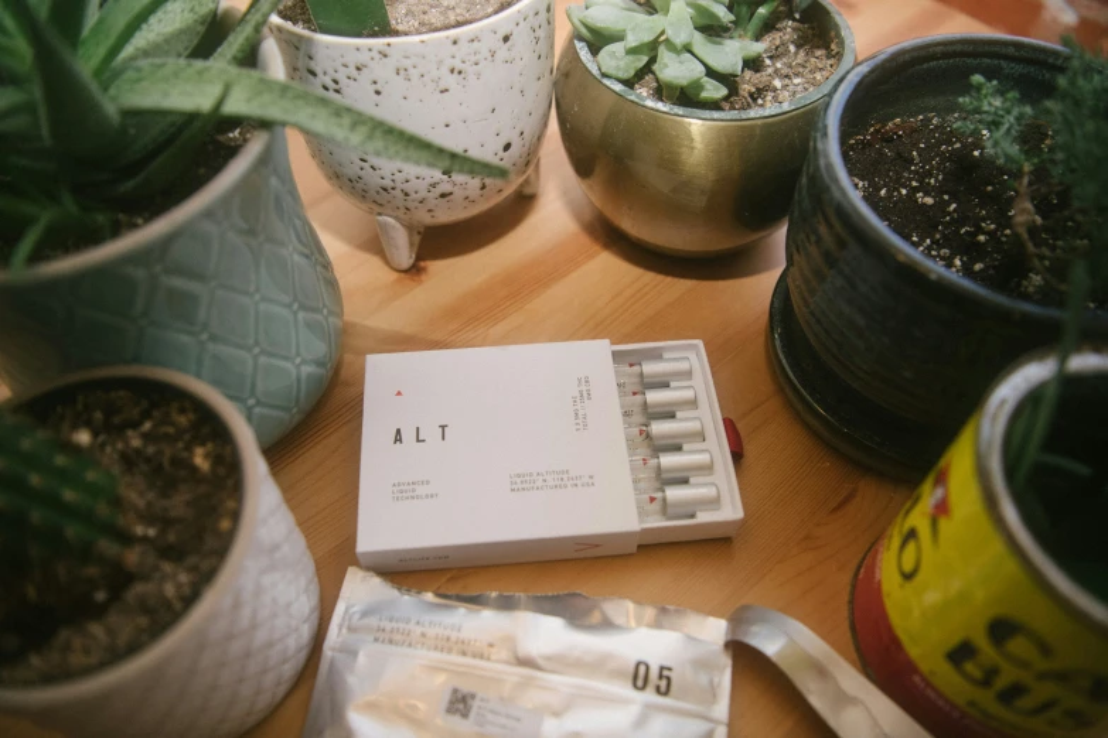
> How far is the crinkled plastic wrapper located at (515, 666) from me, looking through this camera, in cm? Tell me briefly.
Maybe 32.5 centimetres.
> Roughly how far is the white cardboard box located at (515, 457) from the crinkled plastic wrapper located at (515, 666) in the actual scene, in cm? Tell me briefly.
Estimated: 7.0 centimetres.
> I need the length of the white cardboard box located at (515, 457). (Unit: cm) Tell me briefly.
12.3 centimetres or so.
> i need the depth for the white cardboard box located at (515, 457)
(Unit: cm) Answer in a sentence.
I'd say 35.8 centimetres.
